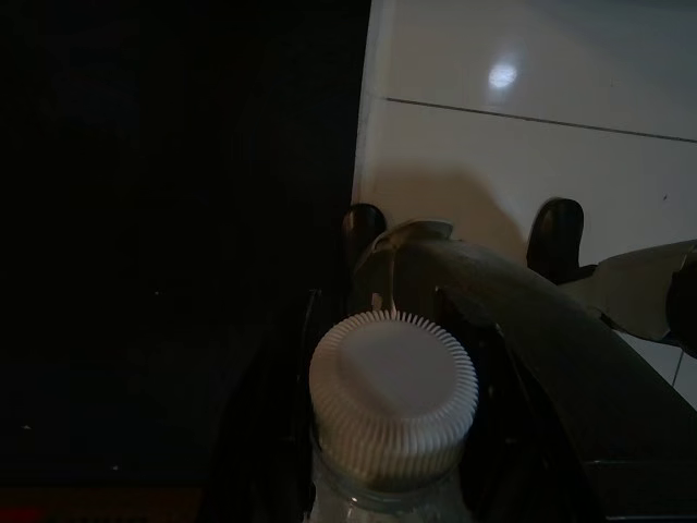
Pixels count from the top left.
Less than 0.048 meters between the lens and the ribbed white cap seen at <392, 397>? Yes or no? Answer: no
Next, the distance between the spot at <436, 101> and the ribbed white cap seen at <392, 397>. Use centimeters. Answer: 54.0 centimeters
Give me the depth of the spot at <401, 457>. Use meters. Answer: 0.065 meters
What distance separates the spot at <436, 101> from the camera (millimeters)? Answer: 552 millimeters
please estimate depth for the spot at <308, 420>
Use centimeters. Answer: 7.1 centimeters
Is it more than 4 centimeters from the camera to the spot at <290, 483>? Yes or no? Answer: yes
